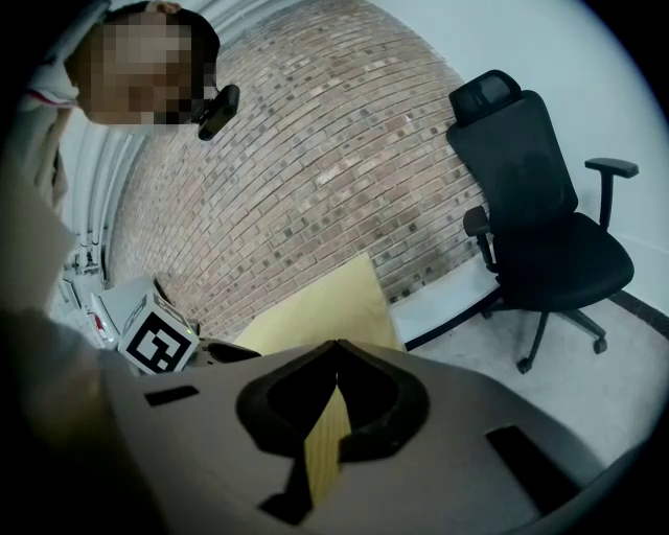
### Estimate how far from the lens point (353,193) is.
69.1 centimeters

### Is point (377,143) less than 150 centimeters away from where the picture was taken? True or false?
true

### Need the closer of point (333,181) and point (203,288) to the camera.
point (333,181)

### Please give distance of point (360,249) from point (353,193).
26.4 centimeters

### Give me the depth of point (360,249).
76.0 centimeters

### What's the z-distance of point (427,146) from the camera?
59.1 centimeters

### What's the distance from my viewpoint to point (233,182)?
70.6 centimeters

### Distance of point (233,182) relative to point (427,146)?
99.5 centimeters

